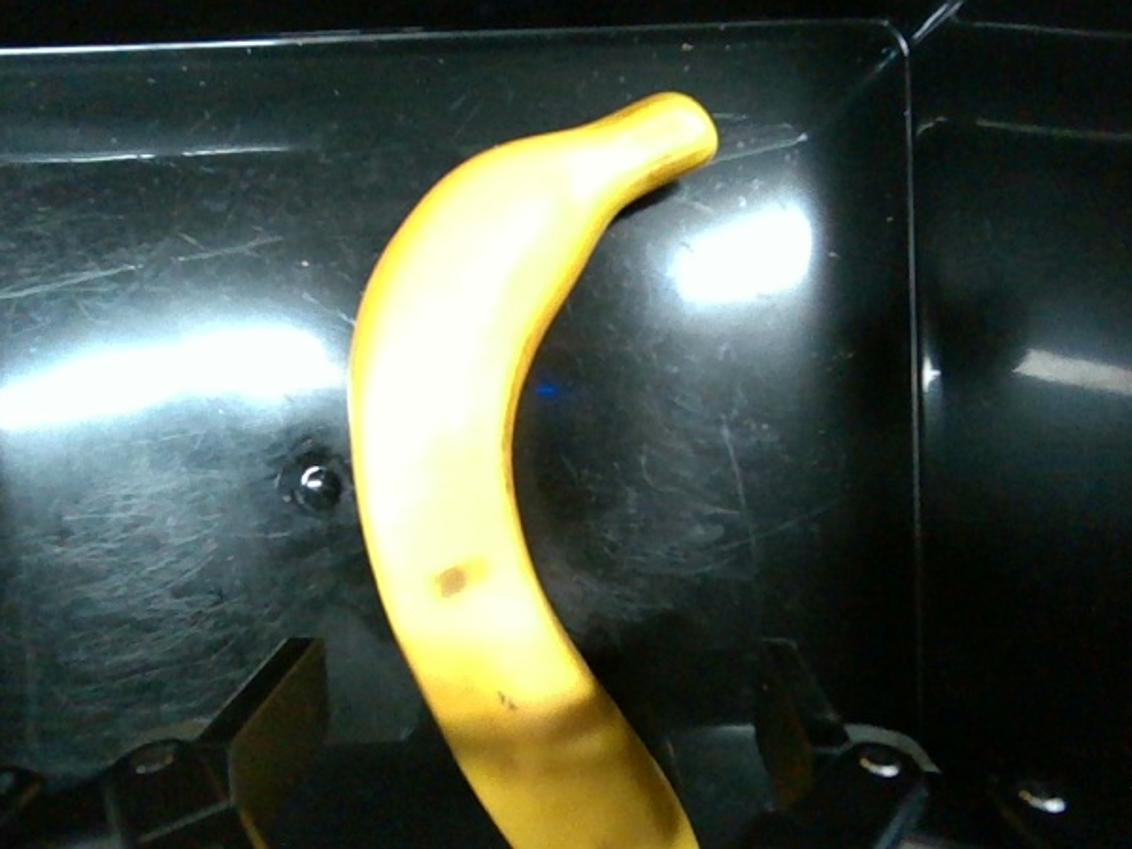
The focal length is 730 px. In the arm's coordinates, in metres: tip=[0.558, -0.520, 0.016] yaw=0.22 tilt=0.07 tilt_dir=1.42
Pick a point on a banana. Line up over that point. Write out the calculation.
Banana: at (470, 283)
Where the gripper would land: (541, 680)
Offset right in the picture ~ -0.011 m
Offset up in the picture ~ 0.087 m
Picture right, in the arm's axes = (cos(yaw), sin(yaw)) = (cos(0.22), sin(0.22)) = (0.976, 0.218)
Picture up, in the arm's axes = (-sin(yaw), cos(yaw)) = (-0.218, 0.976)
Move = offset right * picture right + offset up * picture up = -0.011 * (0.976, 0.218) + 0.087 * (-0.218, 0.976) = (-0.030, 0.083) m
New position = tip + move = (0.558, -0.520) + (-0.030, 0.083) = (0.528, -0.437) m
Distance to move = sqrt((-0.030)**2 + 0.083**2) = 0.088 m
Already lined up (within 0.02 m)? 0.088 >= 0.02, so no
